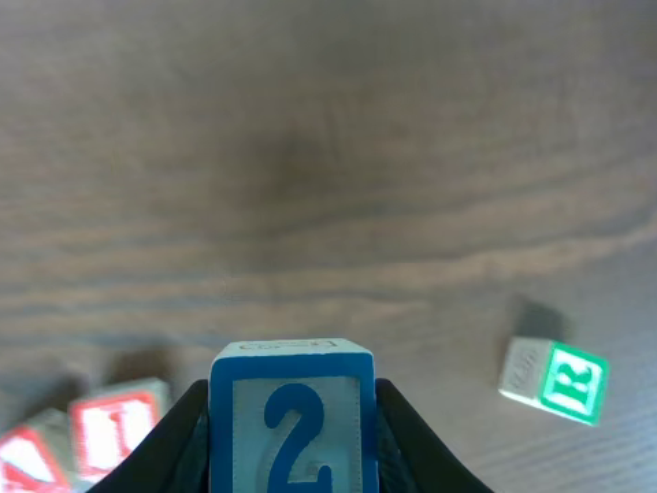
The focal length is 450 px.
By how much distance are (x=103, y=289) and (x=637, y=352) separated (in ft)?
0.905

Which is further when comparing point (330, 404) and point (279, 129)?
point (279, 129)

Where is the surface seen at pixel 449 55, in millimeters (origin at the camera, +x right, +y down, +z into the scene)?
(67, -106, 253)

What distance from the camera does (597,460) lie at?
23.6 centimetres

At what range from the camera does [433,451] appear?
0.214ft

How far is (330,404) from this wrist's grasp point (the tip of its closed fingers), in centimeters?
1.7

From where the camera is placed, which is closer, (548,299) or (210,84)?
(210,84)

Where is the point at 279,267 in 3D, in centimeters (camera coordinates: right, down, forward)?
(-2.4, 1.0, 21.7)

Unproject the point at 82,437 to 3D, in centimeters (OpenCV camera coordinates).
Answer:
(-9.4, 7.3, 16.2)

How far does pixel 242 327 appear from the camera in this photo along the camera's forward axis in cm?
20.9

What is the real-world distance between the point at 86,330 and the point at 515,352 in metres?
0.208

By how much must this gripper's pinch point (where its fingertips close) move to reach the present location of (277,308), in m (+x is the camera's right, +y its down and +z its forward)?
(-0.016, -0.004, 0.119)

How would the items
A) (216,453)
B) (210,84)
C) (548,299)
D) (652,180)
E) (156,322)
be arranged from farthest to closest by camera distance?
(652,180) → (548,299) → (210,84) → (156,322) → (216,453)

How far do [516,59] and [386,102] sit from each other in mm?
84

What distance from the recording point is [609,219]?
258 mm

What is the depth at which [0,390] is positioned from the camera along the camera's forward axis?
0.184 m

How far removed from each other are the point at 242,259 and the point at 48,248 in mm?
91

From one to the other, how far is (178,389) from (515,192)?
0.658ft

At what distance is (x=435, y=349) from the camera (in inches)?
8.95

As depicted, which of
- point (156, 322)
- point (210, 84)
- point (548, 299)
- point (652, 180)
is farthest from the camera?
point (652, 180)

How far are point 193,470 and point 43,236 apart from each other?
0.173 metres

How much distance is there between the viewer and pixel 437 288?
0.761 feet

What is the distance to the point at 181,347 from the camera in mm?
202

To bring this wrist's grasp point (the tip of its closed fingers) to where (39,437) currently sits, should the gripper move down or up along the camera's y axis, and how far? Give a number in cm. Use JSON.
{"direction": "down", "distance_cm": 4.0}

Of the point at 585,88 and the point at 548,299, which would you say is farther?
the point at 585,88

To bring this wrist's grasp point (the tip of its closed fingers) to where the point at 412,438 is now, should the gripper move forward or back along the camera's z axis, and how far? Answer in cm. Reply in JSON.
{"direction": "back", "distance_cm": 2.6}

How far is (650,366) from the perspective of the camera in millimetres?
250
